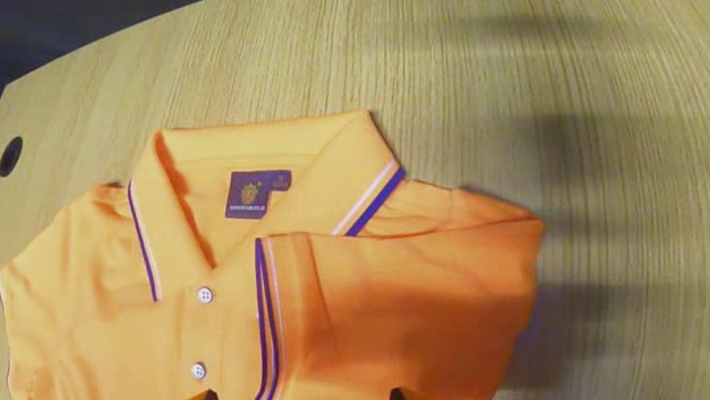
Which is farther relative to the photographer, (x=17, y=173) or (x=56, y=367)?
(x=17, y=173)

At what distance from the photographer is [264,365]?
0.597 ft

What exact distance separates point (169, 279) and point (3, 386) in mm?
247

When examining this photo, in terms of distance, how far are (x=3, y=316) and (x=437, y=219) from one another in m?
0.388

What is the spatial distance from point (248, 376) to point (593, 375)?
16.8 centimetres

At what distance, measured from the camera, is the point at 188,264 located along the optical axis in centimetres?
22.8

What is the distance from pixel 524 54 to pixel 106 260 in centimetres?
30.3

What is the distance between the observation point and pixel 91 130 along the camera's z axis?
31.2cm

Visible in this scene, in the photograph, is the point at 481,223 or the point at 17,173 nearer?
the point at 481,223

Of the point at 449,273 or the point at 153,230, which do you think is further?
the point at 153,230

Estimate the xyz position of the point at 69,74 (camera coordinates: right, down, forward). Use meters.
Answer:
(-0.302, -0.162, 0.364)

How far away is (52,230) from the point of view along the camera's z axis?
274 millimetres

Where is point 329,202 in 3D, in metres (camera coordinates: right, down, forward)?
(-0.012, 0.001, 0.207)

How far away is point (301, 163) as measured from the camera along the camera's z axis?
0.754 feet

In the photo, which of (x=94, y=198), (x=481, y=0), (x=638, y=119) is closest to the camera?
(x=638, y=119)

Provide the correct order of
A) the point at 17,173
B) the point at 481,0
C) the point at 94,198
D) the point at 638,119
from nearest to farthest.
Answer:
1. the point at 638,119
2. the point at 481,0
3. the point at 94,198
4. the point at 17,173

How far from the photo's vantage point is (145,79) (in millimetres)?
307

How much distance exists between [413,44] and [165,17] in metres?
0.239

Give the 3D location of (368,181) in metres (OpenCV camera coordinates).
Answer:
(0.007, -0.010, 0.207)

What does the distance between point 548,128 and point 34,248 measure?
37.4cm

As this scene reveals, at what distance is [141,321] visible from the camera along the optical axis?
0.747ft

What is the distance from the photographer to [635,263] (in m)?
0.157

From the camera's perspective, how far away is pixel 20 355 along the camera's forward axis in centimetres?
23.9
